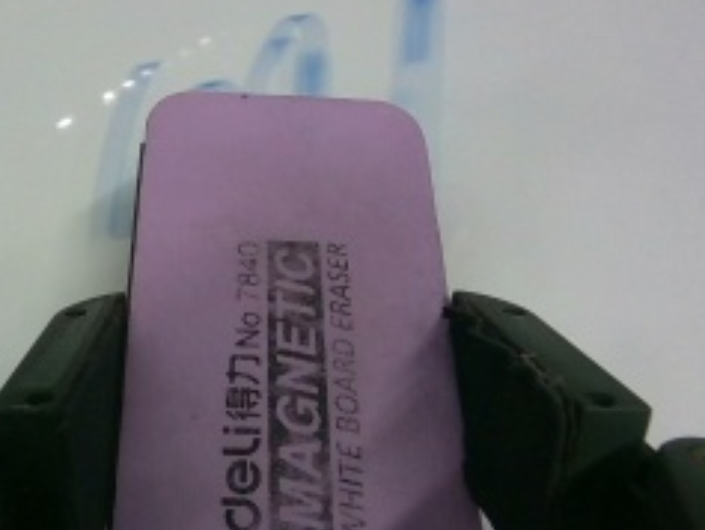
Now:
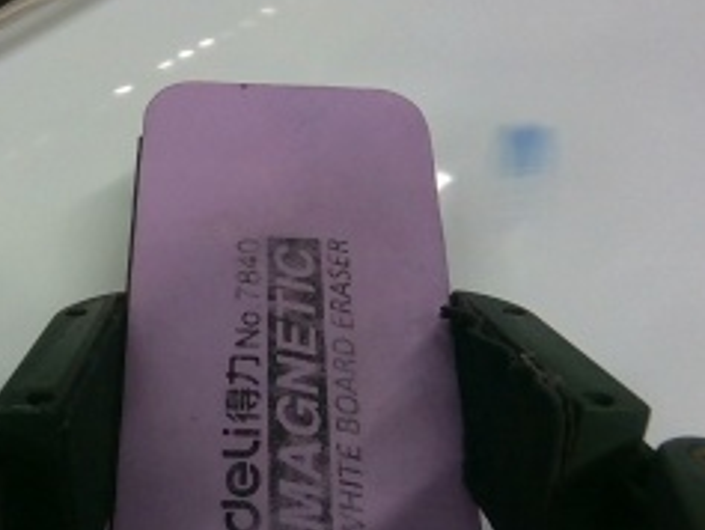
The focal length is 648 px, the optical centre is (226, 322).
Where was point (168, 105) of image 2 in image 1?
moved
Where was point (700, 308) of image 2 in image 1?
[565, 117]
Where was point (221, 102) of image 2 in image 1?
moved
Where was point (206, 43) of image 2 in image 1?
out of view
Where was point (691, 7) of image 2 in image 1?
out of view
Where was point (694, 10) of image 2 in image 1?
out of view
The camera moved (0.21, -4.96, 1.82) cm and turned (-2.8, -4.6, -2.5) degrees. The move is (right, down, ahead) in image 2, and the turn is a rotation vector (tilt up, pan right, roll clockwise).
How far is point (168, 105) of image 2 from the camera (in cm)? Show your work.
Match in image 1: it moved, so can't triangulate
Depth: about 10.3 cm
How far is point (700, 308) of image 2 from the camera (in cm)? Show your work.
Match in image 1: (565, 117)
Lens distortion: small
With the camera's turn undone = (565, 117) rotated by (2.8, 4.6, 2.5) degrees = (651, 88)
Parallax in y = 88 - 308 = -220 px
Pixels from centre = 88 - 322 = -234 px
Depth = (focal length * move down - pixels from centre * move ahead) / parallax = (648 * (-4.96) - (-234) * 1.82) / (-220) = (-3214.08 - (-425.88)) / (-220) = -2788.2 / (-220) = 12.7 cm
